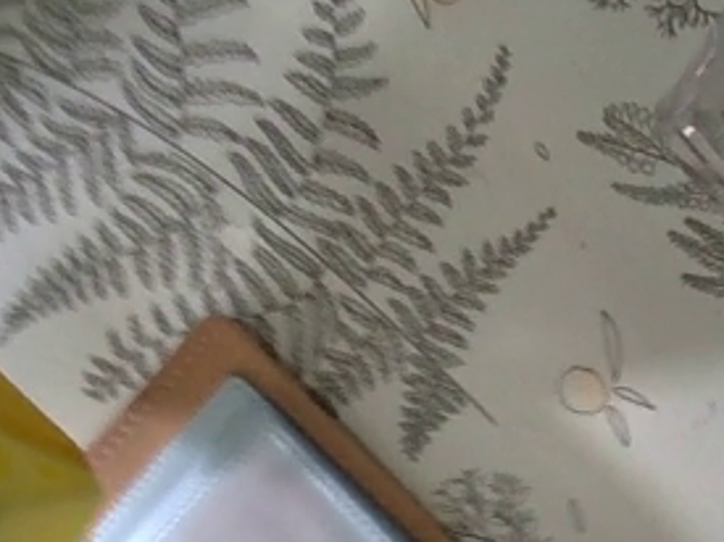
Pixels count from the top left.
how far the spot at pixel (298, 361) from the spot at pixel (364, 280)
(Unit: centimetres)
That's roughly 1.9 centimetres.
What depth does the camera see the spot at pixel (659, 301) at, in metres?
About 0.168 metres from the camera.
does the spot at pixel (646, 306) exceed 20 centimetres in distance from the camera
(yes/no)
No.
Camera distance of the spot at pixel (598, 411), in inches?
Approximately 6.7 inches.
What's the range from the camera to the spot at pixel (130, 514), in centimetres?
About 18.4 centimetres from the camera.
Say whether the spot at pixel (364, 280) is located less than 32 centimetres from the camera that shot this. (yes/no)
Yes.
